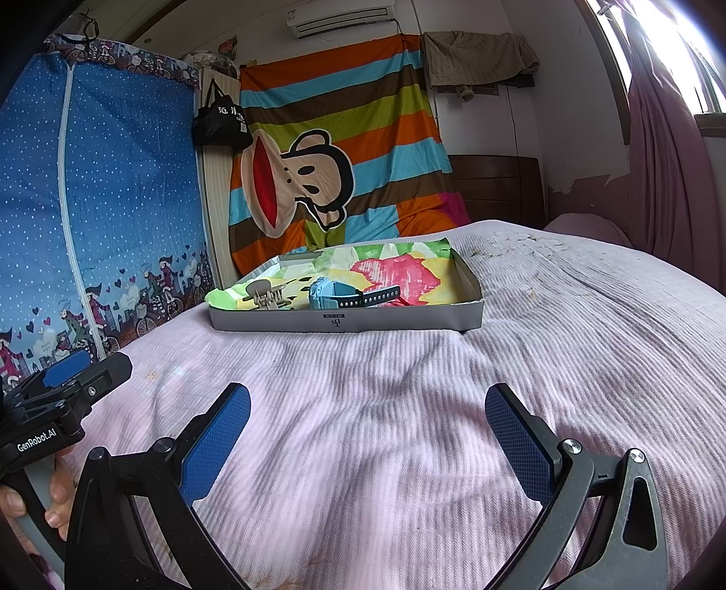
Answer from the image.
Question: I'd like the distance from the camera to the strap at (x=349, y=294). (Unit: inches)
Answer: 13.8 inches

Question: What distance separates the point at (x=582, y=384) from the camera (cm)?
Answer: 15.5 centimetres

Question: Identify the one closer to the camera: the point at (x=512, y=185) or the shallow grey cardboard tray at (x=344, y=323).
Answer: The shallow grey cardboard tray at (x=344, y=323)

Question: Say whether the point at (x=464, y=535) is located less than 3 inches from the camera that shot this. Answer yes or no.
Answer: No

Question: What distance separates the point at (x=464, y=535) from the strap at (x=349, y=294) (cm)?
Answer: 29.3 centimetres

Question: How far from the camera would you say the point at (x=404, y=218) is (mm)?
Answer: 1366 millimetres

